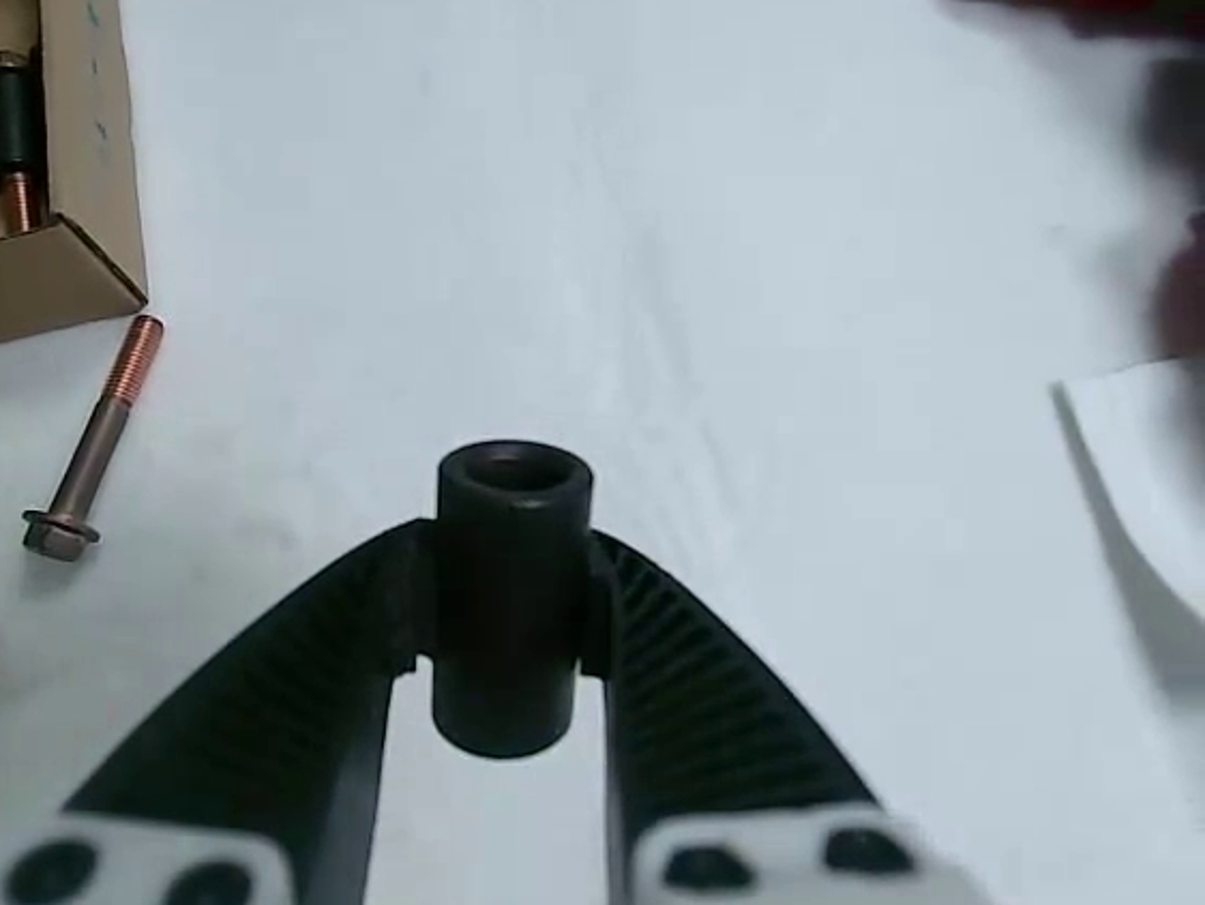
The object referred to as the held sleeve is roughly 4.4 centimetres long.
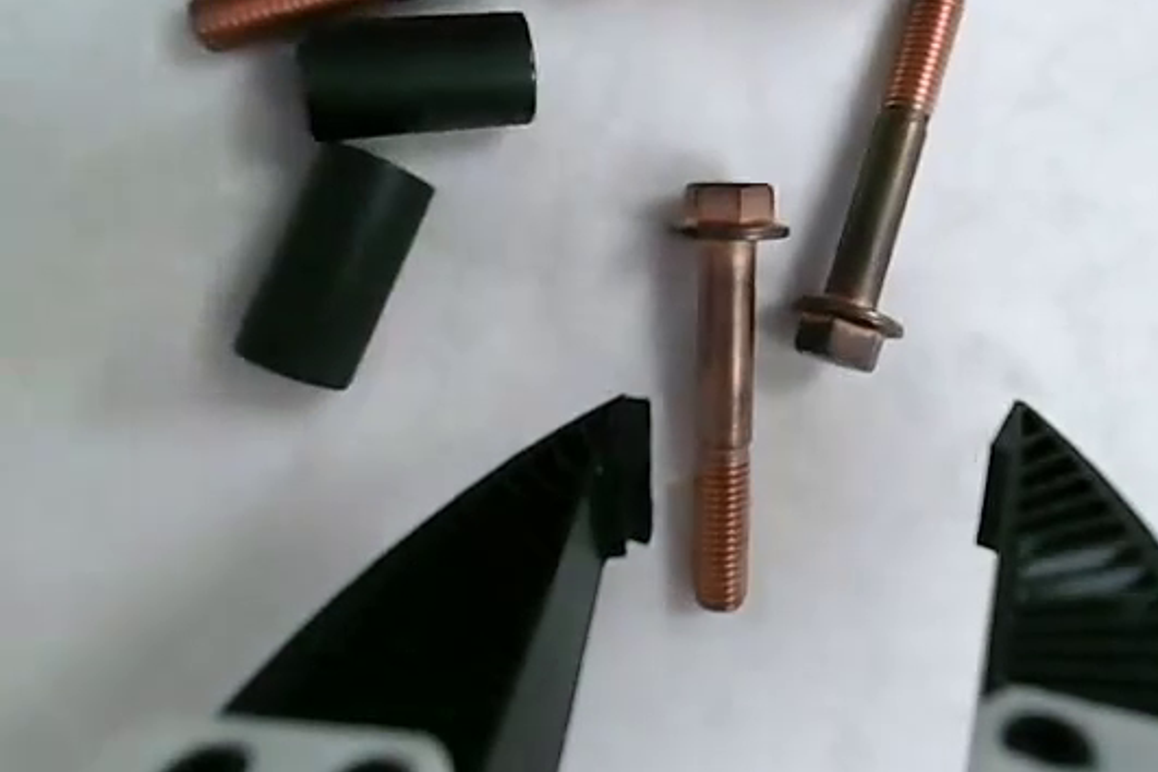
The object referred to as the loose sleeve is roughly 3.5 centimetres long.
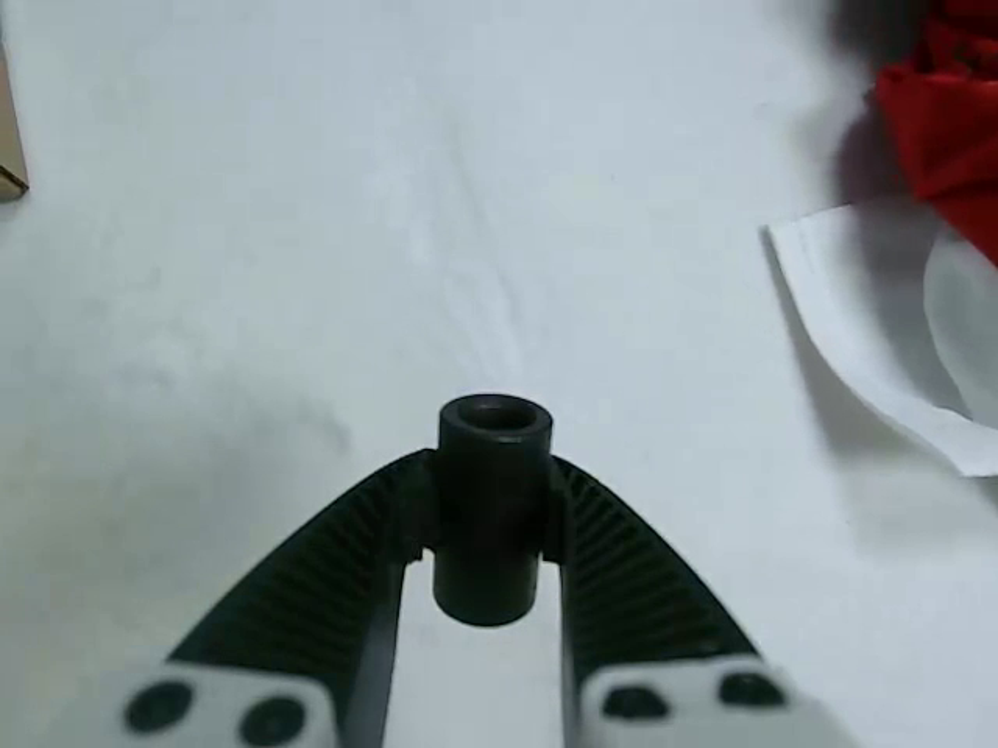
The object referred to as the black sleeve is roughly 4.6 centimetres long.
